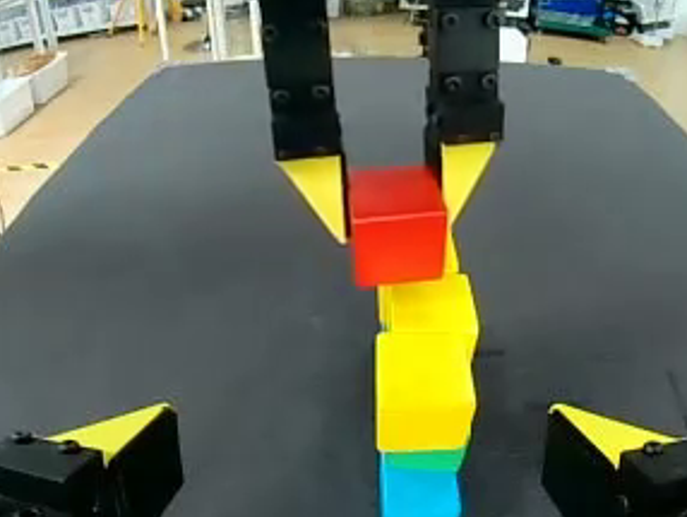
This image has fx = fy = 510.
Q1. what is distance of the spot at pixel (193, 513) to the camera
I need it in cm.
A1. Around 20.3 centimetres.

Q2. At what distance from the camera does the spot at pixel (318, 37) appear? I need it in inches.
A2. The depth is 5.6 inches.

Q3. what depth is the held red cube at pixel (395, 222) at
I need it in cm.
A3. Roughly 16.2 centimetres from the viewpoint.

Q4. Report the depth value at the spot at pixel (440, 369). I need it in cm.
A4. 15.7 centimetres.

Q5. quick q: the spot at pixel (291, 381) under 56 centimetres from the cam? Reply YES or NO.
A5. YES.

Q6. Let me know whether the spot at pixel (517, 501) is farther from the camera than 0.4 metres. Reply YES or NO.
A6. NO.

